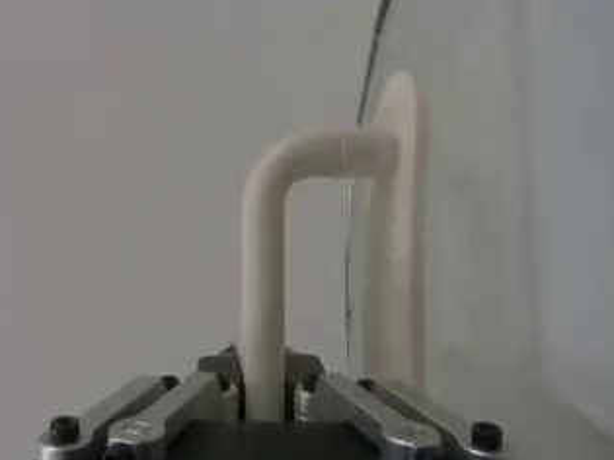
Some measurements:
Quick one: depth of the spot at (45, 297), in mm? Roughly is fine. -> 571
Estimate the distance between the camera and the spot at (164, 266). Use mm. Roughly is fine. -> 585
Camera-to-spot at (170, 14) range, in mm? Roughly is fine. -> 563
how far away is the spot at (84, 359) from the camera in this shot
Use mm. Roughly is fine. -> 583
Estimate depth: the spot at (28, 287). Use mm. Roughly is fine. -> 568
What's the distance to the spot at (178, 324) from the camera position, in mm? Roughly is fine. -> 593
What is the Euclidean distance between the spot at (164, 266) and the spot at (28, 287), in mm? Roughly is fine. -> 127
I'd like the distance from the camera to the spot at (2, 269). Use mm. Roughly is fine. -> 563
